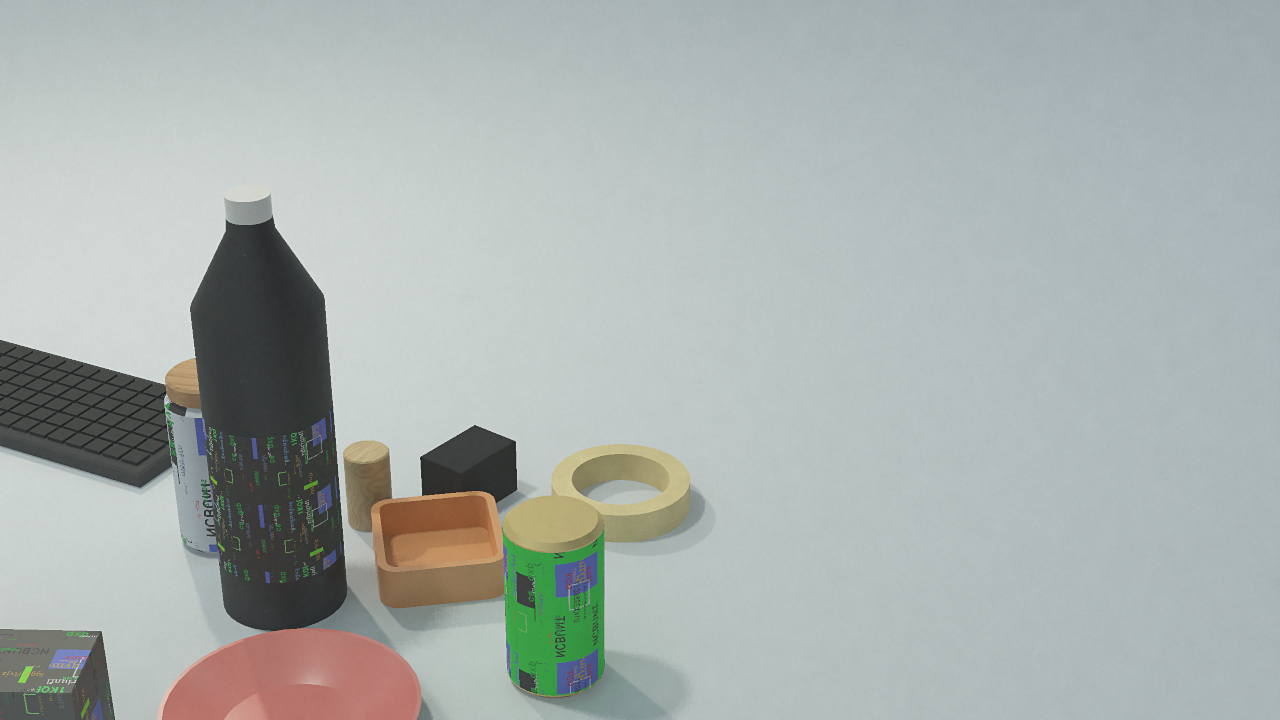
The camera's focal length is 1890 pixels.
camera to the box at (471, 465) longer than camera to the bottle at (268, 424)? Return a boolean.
True
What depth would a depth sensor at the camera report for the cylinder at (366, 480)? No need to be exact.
Depth: 1.4 m.
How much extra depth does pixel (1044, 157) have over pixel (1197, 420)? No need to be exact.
About 0.5 m.
